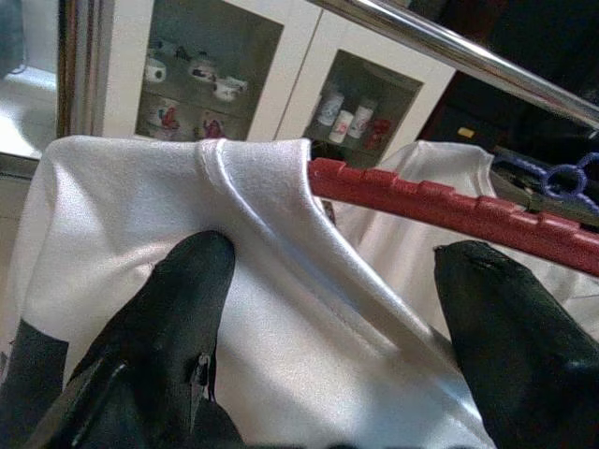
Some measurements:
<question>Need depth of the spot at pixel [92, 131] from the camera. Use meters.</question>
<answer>0.265 meters.</answer>
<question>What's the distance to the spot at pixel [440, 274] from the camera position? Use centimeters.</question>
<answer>9.2 centimeters.</answer>
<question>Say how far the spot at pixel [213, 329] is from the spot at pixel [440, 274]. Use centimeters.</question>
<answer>5.5 centimeters.</answer>
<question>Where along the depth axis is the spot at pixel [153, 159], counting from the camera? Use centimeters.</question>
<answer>9.5 centimeters.</answer>
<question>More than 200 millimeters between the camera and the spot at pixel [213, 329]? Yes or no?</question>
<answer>No.</answer>
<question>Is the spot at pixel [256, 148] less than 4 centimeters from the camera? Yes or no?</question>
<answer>No.</answer>
